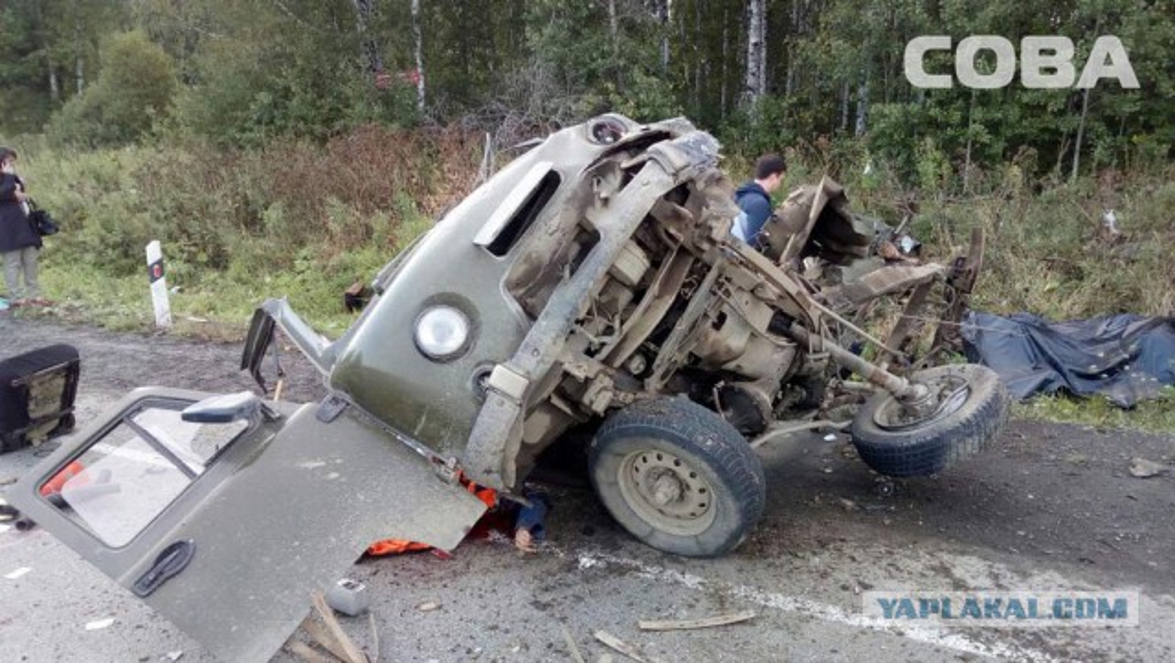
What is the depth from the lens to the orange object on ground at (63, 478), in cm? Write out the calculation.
Opposite edges: (42, 496), (81, 461)
Real span across the line of sight ≈ 20.0 cm
Apparent span = √((81 − 42)² + (496 − 461)²) = 52 px
Focal length ≈ 850 px
Depth = focal length × real span ÷ apparent span = 850 × 20.0 ÷ 52 = 326.9 cm
